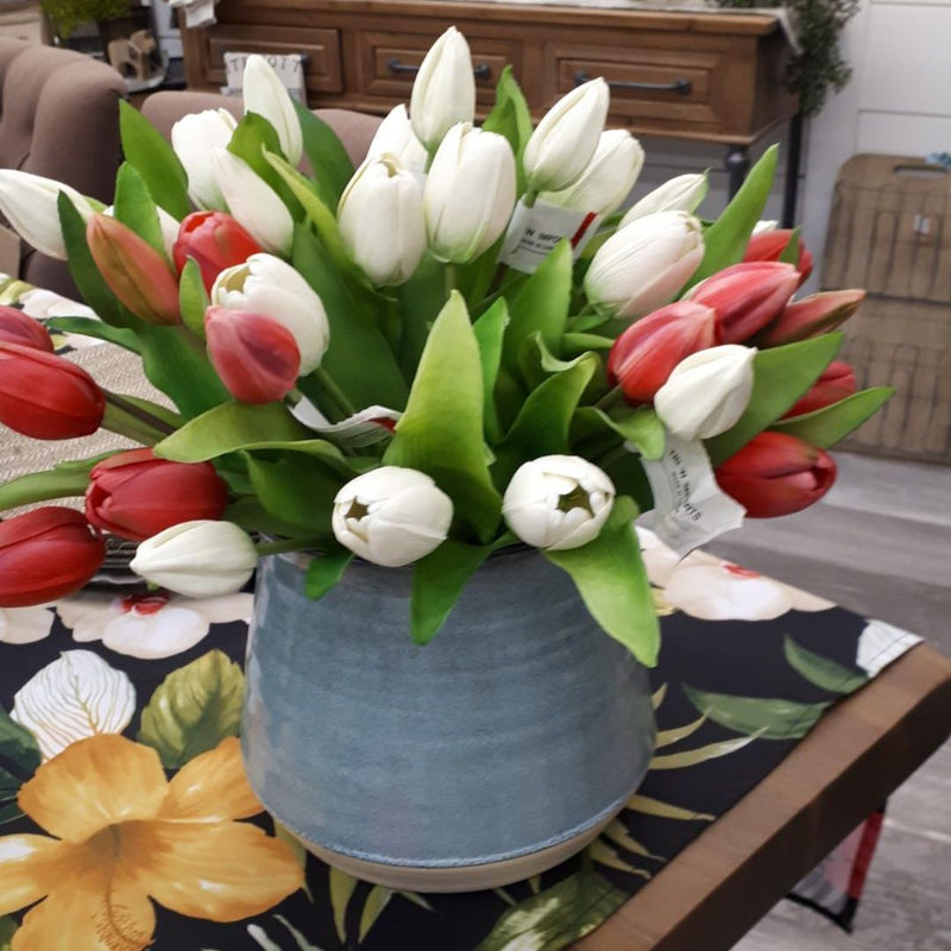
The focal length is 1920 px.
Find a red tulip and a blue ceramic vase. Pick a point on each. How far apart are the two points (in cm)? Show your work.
Red tulip: pixel (151, 493), depth ≈ 77.0 cm
Blue ceramic vase: pixel (441, 724), depth ≈ 84.3 cm
Gap in the image plane ≈ 15.4 cm
Depth gap = 84.3 − 77.0 = 7.3 cm
Total distance = √(gap in the image plane² + depth gap²) = √(15.4² + 7.3²) = 17.0 cm
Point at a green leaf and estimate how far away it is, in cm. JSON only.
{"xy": [449, 422], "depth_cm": 76.2}
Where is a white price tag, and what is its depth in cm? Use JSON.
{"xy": [687, 498], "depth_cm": 78.0}
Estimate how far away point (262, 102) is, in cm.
84.1
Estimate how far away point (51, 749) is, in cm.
106.1
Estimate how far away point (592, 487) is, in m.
0.74
